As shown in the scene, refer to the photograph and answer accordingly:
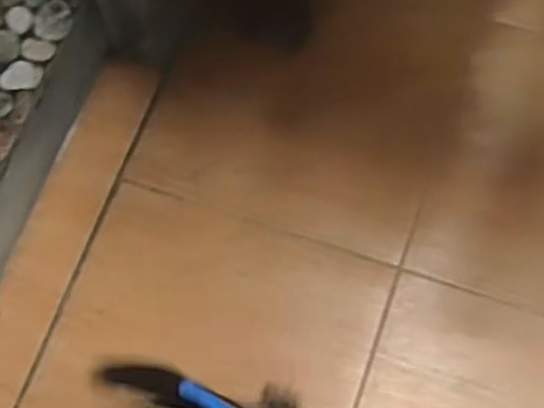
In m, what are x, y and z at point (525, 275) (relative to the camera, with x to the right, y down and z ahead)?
(0.410, 0.117, 1.292)

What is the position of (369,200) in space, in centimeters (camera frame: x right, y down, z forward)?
(16.1, -0.5, 132.1)

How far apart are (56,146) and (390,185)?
1.867 ft

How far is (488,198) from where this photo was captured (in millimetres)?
1338

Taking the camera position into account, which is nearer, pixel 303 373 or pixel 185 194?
pixel 303 373

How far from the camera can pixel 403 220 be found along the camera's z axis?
1291 millimetres

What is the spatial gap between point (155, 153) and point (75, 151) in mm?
137

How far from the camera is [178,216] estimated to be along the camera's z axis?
1318mm

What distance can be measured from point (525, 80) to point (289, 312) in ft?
1.858

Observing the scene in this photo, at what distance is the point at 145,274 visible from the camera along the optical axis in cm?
127.6

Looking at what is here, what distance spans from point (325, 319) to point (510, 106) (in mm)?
486

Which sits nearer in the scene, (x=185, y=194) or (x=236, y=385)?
(x=236, y=385)

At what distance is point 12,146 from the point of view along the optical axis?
1161 millimetres

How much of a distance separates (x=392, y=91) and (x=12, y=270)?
0.718 meters

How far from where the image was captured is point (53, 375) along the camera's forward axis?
1.193 meters

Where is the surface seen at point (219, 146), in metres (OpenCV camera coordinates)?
(-0.094, -0.100, 1.372)

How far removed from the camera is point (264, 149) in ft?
4.504

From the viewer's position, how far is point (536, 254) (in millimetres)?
1303

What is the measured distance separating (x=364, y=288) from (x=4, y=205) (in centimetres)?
58.6

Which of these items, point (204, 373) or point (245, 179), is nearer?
point (204, 373)

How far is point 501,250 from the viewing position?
4.292 ft
